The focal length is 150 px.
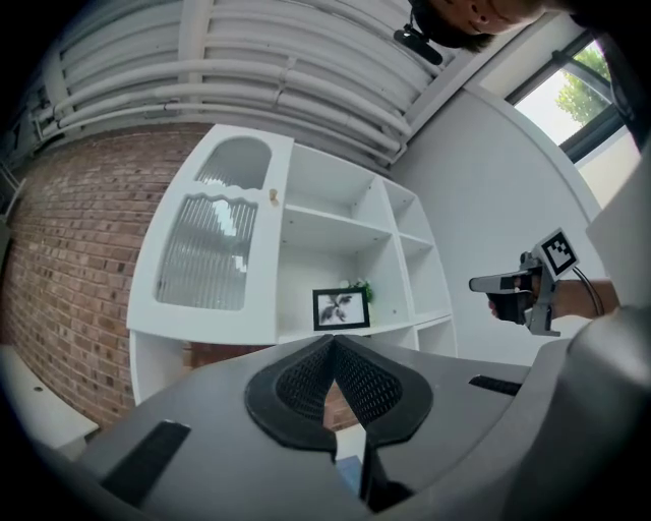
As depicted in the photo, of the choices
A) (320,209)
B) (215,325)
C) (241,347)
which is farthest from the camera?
(320,209)

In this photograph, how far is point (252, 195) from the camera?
0.340 meters

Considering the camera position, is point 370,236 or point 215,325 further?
point 370,236

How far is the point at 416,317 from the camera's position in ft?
1.466

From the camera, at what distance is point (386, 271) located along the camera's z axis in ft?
1.828

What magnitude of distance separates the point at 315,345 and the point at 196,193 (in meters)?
0.414

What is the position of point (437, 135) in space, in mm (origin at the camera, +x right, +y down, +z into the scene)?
(909, -1039, 917)

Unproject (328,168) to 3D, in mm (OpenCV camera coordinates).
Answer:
(-5, -398, 613)

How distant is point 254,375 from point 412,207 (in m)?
0.964

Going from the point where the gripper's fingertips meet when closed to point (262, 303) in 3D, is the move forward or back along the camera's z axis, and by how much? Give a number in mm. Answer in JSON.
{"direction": "forward", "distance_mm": 162}

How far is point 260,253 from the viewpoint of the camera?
0.994 feet

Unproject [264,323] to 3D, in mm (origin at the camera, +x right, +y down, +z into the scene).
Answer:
(-119, 118, 261)

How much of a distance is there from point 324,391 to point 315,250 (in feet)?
1.873

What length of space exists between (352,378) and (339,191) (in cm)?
78.5

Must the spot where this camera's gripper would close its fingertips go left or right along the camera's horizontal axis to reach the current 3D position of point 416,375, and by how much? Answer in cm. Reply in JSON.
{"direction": "right", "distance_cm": 3.1}

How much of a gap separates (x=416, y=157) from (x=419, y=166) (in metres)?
0.117

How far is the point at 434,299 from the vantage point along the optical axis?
2.043 feet

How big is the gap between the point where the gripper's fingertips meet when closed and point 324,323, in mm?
313

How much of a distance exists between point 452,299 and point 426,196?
79.6 centimetres

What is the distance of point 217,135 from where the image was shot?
356 mm

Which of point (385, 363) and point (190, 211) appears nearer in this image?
point (385, 363)

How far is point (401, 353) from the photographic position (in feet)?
0.249

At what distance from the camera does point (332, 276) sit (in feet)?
2.107

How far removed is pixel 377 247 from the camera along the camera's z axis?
608 millimetres

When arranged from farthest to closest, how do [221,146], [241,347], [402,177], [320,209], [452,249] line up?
1. [402,177]
2. [452,249]
3. [320,209]
4. [241,347]
5. [221,146]

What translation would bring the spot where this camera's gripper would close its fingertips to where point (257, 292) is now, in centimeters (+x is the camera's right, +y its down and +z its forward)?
(-14.4, 1.0, 16.5)

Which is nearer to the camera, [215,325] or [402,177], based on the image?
[215,325]
